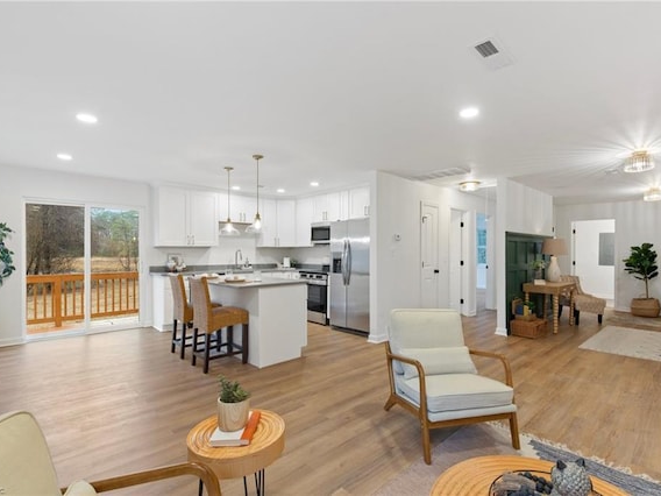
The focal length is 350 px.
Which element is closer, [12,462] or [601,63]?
[12,462]

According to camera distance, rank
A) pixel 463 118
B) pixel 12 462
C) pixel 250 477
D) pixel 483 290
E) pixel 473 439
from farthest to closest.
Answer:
pixel 483 290
pixel 463 118
pixel 473 439
pixel 250 477
pixel 12 462

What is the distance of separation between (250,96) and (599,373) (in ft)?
15.1

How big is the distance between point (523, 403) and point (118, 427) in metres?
3.38

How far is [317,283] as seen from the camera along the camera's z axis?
261 inches

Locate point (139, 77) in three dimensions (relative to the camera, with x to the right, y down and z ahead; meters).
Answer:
(-1.33, -1.18, 2.46)

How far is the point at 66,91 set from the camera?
2677 millimetres

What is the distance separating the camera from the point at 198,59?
2239mm

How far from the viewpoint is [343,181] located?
6059mm

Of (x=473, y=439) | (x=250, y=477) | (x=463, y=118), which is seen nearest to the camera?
(x=250, y=477)

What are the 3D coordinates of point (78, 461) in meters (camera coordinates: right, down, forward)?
(-1.63, 1.39, 2.31)

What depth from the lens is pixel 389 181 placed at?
5.41 m

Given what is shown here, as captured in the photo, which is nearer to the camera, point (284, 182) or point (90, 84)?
point (90, 84)

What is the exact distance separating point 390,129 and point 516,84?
1.22 metres

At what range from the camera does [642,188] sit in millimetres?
6517

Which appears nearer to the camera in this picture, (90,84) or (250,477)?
(250,477)

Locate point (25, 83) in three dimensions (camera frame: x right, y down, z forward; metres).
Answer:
(-2.19, -1.18, 2.55)

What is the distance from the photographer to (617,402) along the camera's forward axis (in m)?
3.11

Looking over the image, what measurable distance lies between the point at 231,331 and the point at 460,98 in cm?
369

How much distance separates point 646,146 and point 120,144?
597 centimetres

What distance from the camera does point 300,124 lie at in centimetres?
334

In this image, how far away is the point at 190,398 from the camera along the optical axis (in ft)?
10.6

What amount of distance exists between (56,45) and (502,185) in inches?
226
